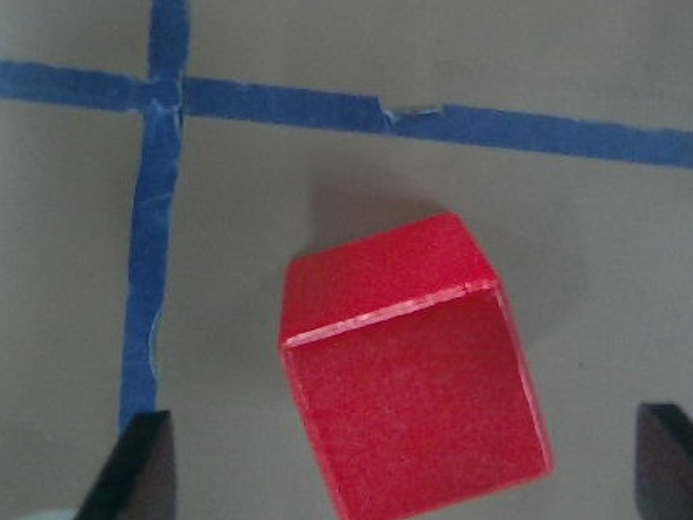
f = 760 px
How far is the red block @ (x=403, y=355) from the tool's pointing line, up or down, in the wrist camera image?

Up: 0.6 inches.

